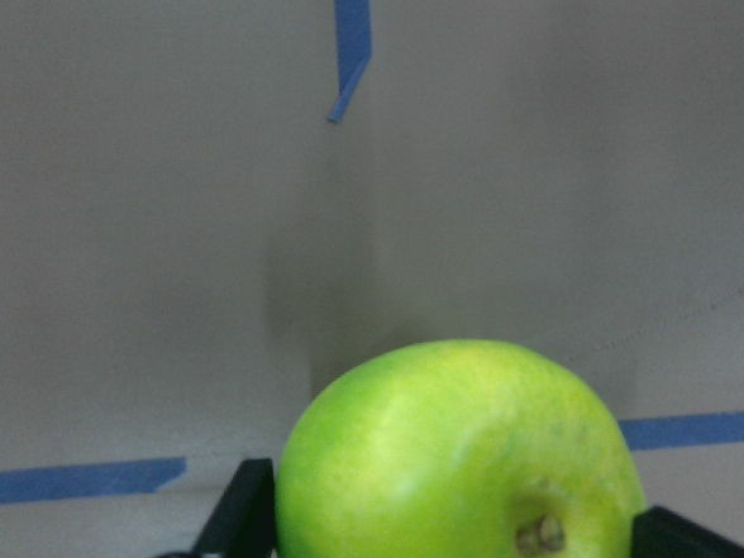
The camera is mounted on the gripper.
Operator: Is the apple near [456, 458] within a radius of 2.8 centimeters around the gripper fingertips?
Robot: No
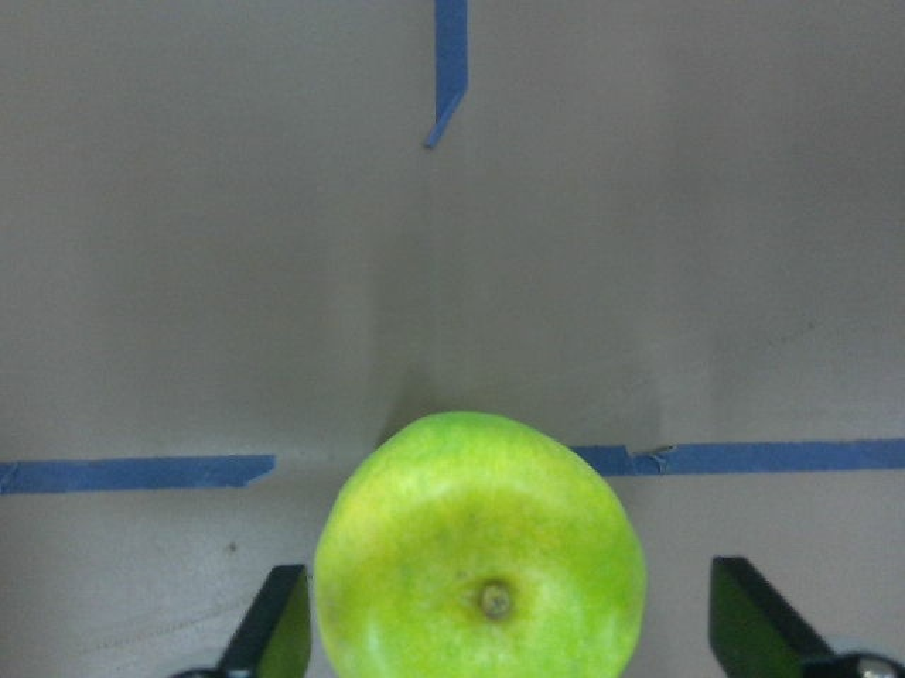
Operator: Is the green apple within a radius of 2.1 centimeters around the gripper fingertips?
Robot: Yes
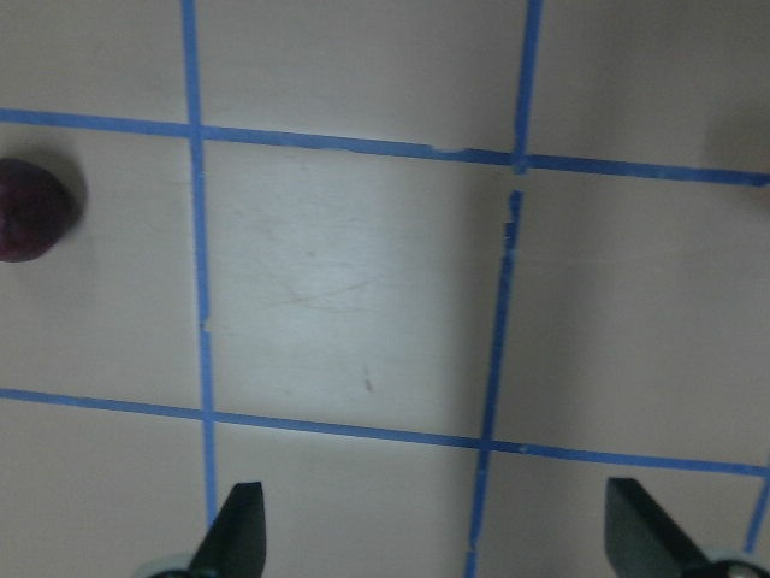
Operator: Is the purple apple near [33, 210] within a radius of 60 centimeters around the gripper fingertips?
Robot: Yes
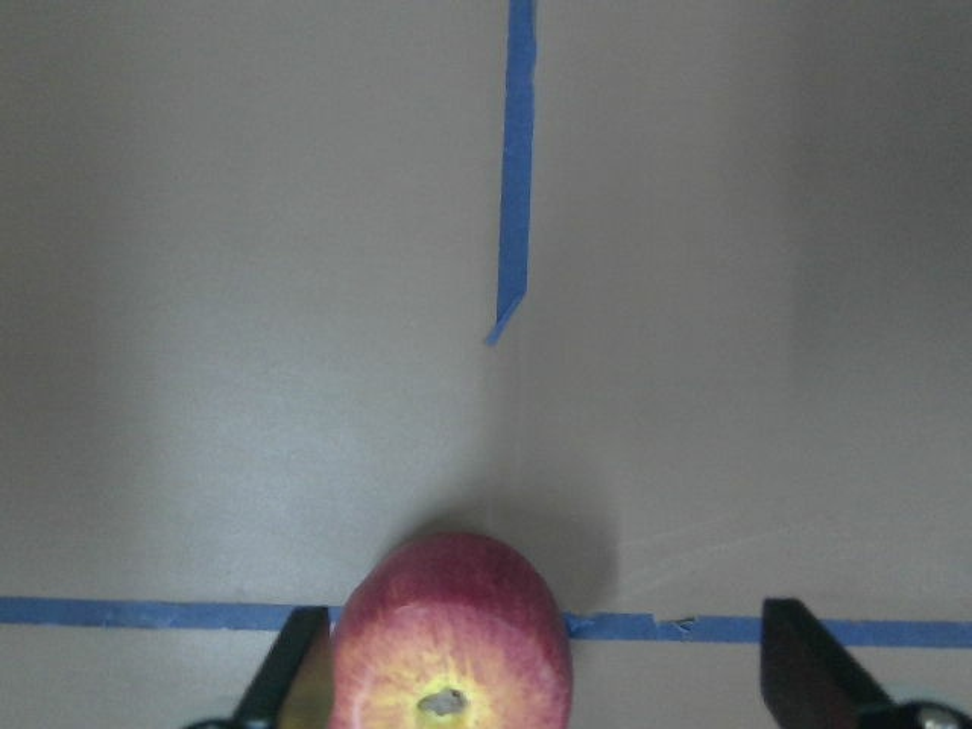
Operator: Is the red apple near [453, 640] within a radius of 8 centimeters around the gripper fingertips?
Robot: Yes
